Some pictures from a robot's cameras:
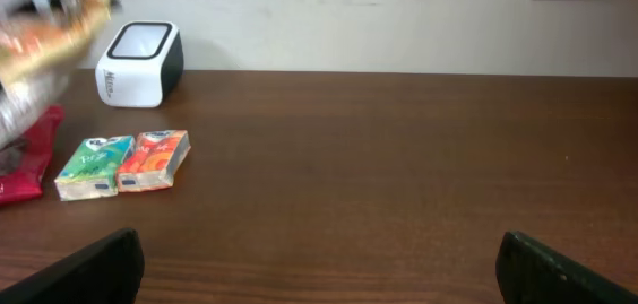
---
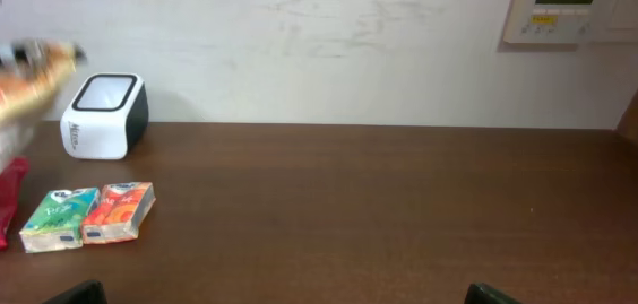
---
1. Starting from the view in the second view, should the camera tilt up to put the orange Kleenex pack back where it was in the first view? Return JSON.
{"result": "no"}
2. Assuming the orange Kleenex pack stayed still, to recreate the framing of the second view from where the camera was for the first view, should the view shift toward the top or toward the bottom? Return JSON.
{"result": "toward the top"}
